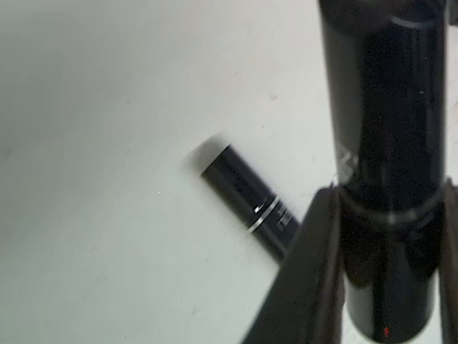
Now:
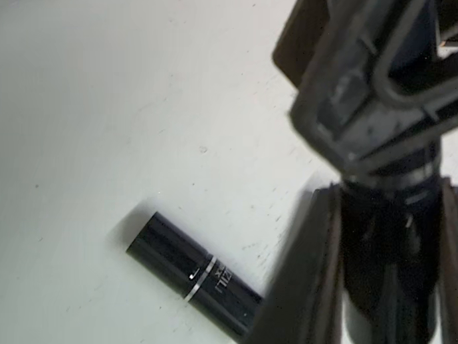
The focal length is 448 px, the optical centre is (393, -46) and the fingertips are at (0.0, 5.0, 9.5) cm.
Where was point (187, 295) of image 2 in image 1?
[250, 227]
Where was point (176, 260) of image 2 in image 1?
[244, 192]
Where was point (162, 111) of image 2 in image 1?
[240, 55]
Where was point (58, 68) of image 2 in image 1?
[155, 0]
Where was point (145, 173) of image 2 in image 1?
[221, 109]
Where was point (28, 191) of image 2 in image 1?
[122, 106]
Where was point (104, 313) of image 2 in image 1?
[176, 227]
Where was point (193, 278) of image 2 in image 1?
[257, 212]
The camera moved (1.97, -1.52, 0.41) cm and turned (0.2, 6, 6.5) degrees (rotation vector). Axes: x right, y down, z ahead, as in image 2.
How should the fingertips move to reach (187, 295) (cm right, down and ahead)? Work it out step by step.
In image 1: (250, 227)
Lens distortion: small
With the camera's turn undone = (250, 227) rotated by (-0.2, -6, -6.5) degrees = (230, 257)
Shift in x = 230 - 187 = 43 px
Pixels from centre = 230 - 393 = -163 px
Depth = (focal length × move right - pixels from centre × move ahead) / shift = (448 × 1.97 - (-163) × 0.41) / 43 = (882.56 - (-66.83)) / 43 = 949.39 / 43 = 22.1 cm
Right of the camera ≈ -10.2 cm
Down from the camera ≈ 15.8 cm
Offset = (right, down, depth) - fingertips = (-10.2, 15.8, 22.1) - (0.0, 5.0, 9.5) = (-10.2, 10.8, 12.6) cm
Between the fingers? no
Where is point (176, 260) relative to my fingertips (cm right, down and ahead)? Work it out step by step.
In image 1: (244, 192)
Lens distortion: small
With the camera's turn undone = (244, 192) rotated by (-0.2, -6, -6.5) degrees = (219, 222)
Shift in x = 219 - 176 = 43 px
Pixels from centre = 219 - 393 = -174 px
Depth = (focal length × move right - pixels from centre × move ahead) / shift = (448 × 1.97 - (-174) × 0.41) / 43 = (882.56 - (-71.34)) / 43 = 953.9 / 43 = 22.2 cm
Right of the camera ≈ -10.8 cm
Down from the camera ≈ 14.2 cm
Offset = (right, down, depth) - fingertips = (-10.8, 14.2, 22.2) - (0.0, 5.0, 9.5) = (-10.8, 9.2, 12.7) cm
Between the fingers? no
